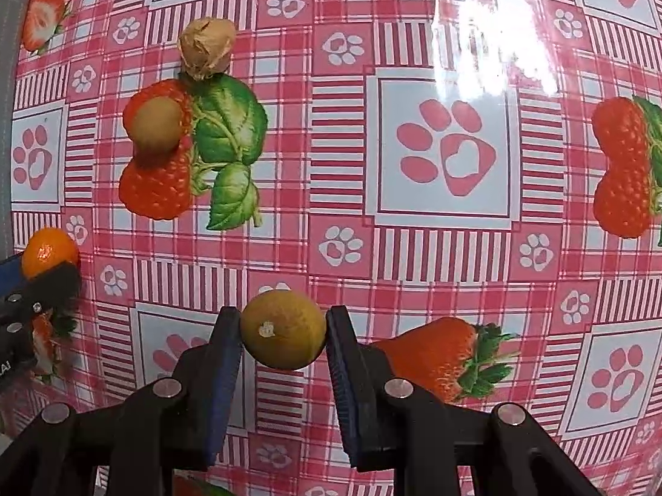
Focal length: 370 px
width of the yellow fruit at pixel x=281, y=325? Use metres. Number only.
0.025
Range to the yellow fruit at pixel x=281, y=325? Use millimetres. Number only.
104
